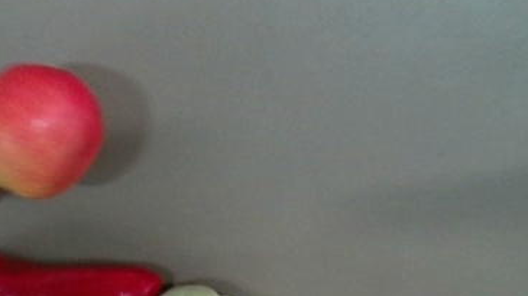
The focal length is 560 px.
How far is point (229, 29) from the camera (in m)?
0.338
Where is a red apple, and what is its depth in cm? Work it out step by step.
Pixel: (32, 133)
Endpoints: (27, 196), (38, 65)
Apparent size = √((38 - 27)² + (196 - 65)²) = 131 px
Real size ≈ 7.4 cm
Depth = focal length · real size / apparent size = 560 · 7.4 / 131 = 31.6 cm
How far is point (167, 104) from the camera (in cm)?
35.3
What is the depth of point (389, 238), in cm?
35.5
